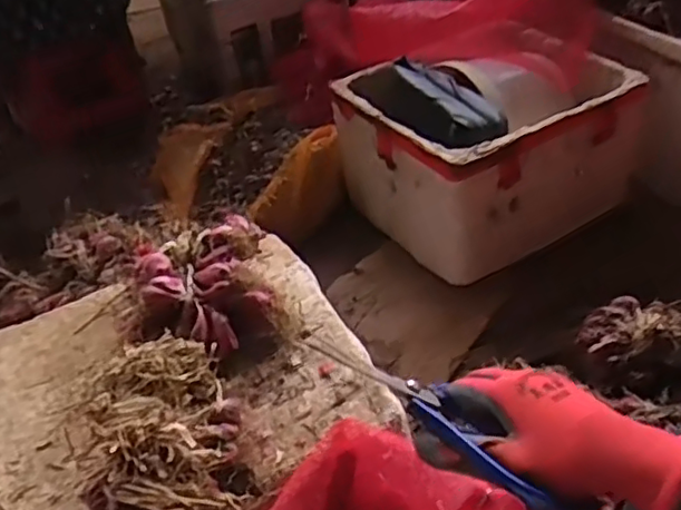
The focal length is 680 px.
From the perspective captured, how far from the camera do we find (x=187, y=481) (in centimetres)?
66.8

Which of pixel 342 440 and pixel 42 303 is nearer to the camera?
pixel 342 440

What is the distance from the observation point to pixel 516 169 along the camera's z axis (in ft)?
4.091

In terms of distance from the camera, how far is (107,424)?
67.2 centimetres

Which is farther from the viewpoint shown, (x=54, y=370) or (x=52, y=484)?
(x=54, y=370)

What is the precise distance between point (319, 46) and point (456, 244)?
68.5 cm

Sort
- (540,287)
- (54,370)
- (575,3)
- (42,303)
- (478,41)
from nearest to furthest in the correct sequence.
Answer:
1. (54,370)
2. (42,303)
3. (540,287)
4. (575,3)
5. (478,41)

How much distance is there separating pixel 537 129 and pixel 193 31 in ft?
4.012

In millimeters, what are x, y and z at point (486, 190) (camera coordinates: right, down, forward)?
(267, -115, 1226)

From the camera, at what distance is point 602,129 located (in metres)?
1.401

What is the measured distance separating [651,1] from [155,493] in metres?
1.446

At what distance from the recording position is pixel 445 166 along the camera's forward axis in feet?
3.892

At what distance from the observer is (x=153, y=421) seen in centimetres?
67.5

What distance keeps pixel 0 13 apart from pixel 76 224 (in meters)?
0.735

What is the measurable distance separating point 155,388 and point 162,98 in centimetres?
166.3

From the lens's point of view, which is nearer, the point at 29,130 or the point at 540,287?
the point at 540,287

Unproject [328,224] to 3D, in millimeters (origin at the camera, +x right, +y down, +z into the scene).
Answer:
(-25, -71, 1637)

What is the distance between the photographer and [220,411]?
2.415ft

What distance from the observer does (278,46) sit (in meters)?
1.994

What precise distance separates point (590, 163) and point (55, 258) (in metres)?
1.082

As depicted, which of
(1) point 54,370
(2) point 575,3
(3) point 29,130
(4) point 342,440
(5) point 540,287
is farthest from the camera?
(3) point 29,130

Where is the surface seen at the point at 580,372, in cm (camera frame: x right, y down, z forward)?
(40.2, 19.7, 110.8)

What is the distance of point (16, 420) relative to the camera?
0.817 m
